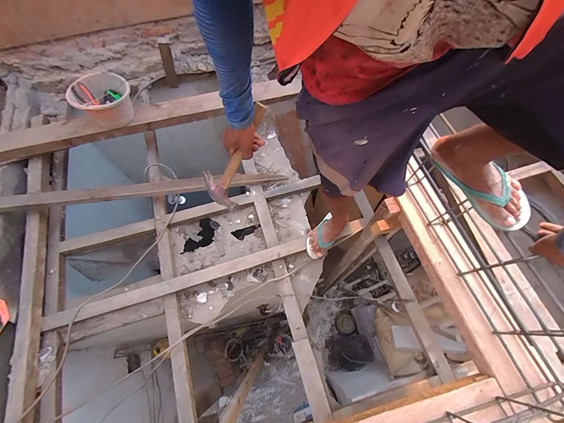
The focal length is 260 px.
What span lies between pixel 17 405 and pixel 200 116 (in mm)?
1348

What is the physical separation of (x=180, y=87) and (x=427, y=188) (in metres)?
1.55

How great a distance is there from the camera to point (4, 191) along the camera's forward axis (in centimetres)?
117.1

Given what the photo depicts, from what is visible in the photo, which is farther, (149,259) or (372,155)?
(149,259)

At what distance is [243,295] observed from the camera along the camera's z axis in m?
1.15

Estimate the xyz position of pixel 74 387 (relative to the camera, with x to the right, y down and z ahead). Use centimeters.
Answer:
(-112.3, 95.2, 141.7)

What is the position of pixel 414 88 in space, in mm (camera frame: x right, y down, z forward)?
(228, -212, 451)

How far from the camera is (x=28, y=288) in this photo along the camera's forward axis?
1106 millimetres

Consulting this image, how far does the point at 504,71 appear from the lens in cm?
37.7

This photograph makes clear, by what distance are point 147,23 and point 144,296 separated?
143.4 cm

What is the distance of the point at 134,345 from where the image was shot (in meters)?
1.75

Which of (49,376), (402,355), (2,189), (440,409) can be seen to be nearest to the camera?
(440,409)

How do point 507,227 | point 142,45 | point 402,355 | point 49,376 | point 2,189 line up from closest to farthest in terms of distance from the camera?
point 507,227 → point 49,376 → point 2,189 → point 142,45 → point 402,355

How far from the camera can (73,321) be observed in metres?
1.08

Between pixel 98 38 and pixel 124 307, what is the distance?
1.43 metres

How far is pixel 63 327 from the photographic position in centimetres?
109.7

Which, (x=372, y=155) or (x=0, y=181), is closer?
(x=372, y=155)

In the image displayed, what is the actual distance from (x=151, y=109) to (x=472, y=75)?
135.9 centimetres

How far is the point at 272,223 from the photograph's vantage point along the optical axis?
4.246 ft

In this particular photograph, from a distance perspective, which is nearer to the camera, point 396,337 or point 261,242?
point 261,242

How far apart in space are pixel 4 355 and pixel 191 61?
1674mm

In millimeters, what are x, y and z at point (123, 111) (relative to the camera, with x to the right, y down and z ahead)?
(-738, -463, 1215)

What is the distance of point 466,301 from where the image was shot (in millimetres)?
774
